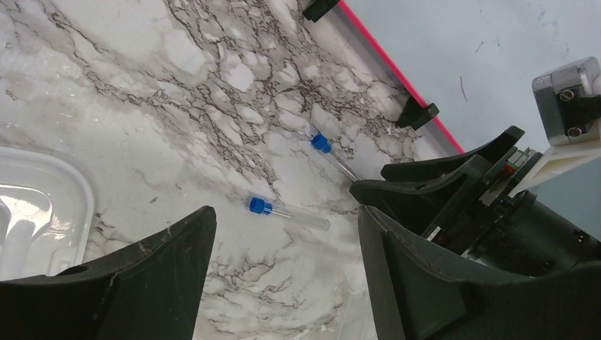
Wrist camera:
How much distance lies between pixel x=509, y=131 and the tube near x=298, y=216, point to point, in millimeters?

around 184 mm

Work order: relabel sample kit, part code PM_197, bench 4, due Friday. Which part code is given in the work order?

The part code is PM_197.

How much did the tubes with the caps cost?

I can't tell what they cost from the photo.

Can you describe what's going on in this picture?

Two small clear tubes with blue caps lie on a marbled surface, with a dark robotic gripper close to one of them. Two dark gripper fingers reach in from the bottom edge, and part of a pale plastic tray shows at the left. A light panel with a pinkish-red edge fills the upper right.

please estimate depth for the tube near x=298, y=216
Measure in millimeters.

around 291 mm

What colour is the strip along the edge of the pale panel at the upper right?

The strip is pinkish red.

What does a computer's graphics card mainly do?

It mainly handles the calculations needed to draw images on the screen.

